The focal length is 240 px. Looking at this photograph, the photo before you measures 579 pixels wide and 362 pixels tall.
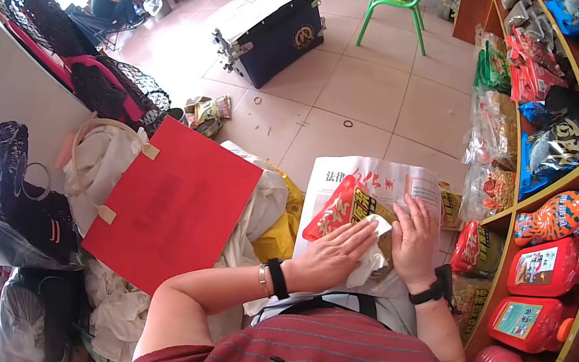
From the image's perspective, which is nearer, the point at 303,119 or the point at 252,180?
the point at 252,180

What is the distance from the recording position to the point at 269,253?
79.0cm

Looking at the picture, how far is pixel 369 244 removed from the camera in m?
0.410

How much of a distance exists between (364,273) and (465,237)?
44.3 cm

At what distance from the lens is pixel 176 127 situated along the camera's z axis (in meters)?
0.677

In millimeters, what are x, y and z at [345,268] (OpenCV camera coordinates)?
(97, 154, 393)

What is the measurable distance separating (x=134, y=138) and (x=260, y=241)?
53.3 cm

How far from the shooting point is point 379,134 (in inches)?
38.90

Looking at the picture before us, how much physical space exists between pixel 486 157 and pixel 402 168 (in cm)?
52.9

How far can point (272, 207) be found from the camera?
30.35 inches

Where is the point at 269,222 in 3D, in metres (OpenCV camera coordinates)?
(-0.064, 0.133, 0.770)

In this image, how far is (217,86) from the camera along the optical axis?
1.276 m

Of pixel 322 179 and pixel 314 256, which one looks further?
pixel 322 179

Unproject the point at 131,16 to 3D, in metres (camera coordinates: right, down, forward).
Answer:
(-2.050, -2.047, 2.049)

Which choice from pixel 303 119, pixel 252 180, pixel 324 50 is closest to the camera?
pixel 252 180

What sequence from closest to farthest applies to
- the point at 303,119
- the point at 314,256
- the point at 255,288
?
the point at 255,288
the point at 314,256
the point at 303,119

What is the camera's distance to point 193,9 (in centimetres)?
185.2

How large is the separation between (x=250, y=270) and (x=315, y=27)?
1.227 metres

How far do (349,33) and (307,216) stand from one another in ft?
4.146

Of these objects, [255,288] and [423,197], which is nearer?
[255,288]

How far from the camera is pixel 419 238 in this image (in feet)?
1.229

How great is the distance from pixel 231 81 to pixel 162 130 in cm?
74.3

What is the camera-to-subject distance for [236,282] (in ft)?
1.146
